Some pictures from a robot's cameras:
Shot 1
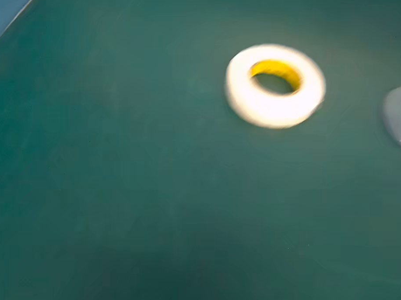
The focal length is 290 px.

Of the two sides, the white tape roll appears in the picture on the right.
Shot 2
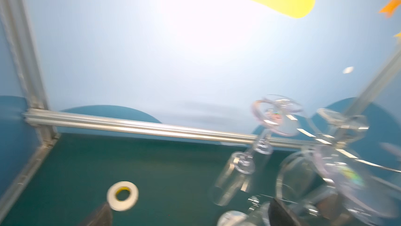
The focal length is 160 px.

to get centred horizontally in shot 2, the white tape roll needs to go right.
